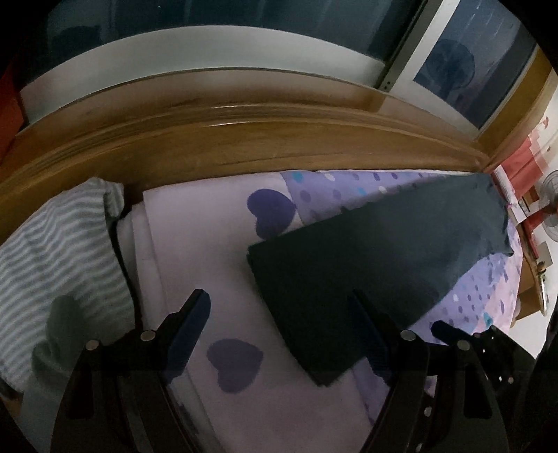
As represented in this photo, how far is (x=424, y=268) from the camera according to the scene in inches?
7.78

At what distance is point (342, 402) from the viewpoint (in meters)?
0.126

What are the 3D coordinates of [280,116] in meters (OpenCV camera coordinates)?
(0.002, -0.093, 0.152)

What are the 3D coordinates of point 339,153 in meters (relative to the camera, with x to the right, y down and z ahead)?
(0.065, -0.085, 0.210)

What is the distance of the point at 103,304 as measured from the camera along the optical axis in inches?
3.90

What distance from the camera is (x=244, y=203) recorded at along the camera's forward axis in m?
0.175

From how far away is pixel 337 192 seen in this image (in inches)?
8.44

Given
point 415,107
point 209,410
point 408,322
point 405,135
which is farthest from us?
point 415,107

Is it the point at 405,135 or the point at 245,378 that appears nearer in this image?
the point at 245,378

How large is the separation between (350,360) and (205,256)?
0.135 meters

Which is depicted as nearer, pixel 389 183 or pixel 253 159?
pixel 253 159

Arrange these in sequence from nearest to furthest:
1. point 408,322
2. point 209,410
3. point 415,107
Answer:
point 209,410, point 408,322, point 415,107

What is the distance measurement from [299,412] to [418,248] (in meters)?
0.209

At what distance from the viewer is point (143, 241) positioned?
14.3 cm

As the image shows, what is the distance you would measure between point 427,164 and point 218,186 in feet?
1.207

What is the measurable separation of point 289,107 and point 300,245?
0.113 m

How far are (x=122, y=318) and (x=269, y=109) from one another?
0.188m

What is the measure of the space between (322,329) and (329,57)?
0.347 m

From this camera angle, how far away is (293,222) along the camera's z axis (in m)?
0.180

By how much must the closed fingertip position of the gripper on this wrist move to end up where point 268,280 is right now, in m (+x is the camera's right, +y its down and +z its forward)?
(-0.007, -0.001, 0.021)

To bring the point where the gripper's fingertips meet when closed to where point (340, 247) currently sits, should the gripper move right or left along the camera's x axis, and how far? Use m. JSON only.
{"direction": "right", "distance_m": 0.054}

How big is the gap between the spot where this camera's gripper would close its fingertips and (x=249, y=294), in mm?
29

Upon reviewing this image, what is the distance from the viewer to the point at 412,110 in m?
0.309

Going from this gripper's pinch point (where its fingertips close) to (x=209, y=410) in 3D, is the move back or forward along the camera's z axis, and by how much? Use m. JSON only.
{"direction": "back", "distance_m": 0.027}

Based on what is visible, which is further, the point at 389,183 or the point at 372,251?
the point at 389,183

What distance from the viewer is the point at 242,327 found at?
0.139 metres

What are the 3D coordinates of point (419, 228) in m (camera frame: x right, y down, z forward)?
(0.177, -0.006, 0.227)
